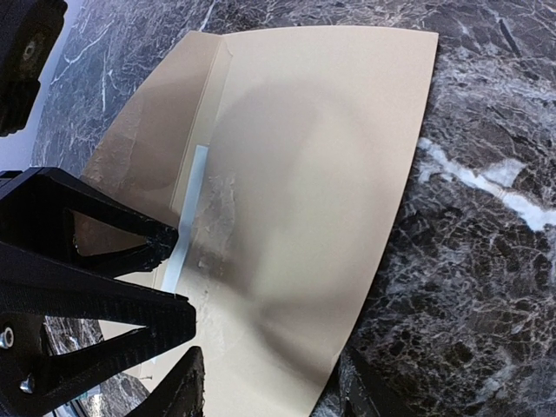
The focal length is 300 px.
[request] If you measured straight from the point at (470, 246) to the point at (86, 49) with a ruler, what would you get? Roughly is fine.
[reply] 44 centimeters
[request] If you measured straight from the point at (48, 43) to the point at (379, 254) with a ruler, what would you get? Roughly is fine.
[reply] 14 centimeters
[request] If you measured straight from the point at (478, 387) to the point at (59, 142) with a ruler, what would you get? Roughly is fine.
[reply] 44 centimeters
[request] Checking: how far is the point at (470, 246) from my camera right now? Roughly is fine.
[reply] 8 centimeters
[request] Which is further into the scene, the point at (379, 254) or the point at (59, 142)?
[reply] the point at (59, 142)
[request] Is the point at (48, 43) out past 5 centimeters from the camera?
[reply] yes
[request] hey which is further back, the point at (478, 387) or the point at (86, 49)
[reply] the point at (86, 49)
